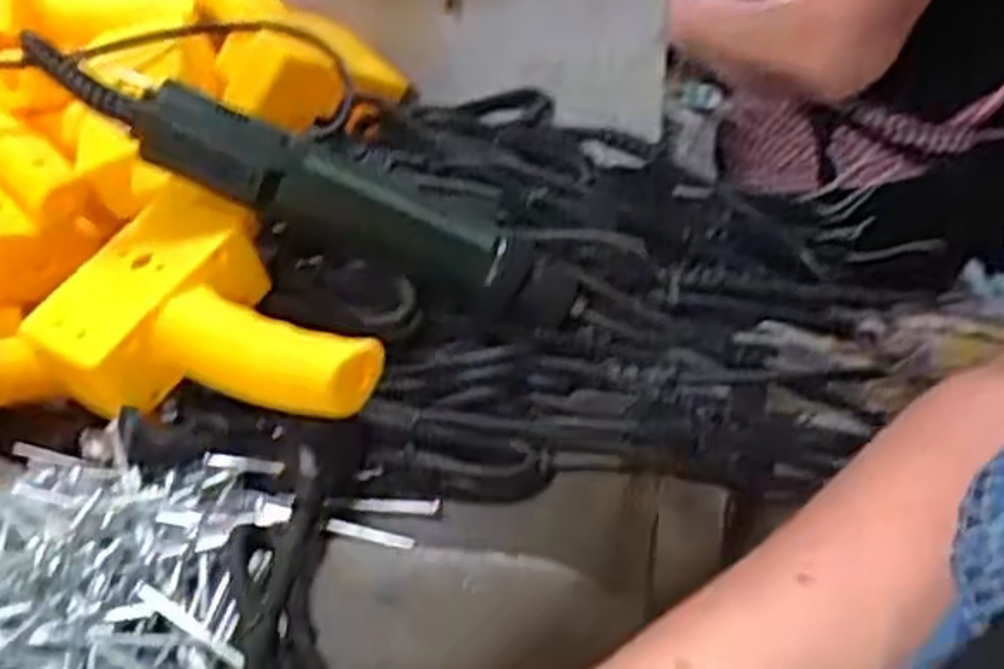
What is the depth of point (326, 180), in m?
0.479
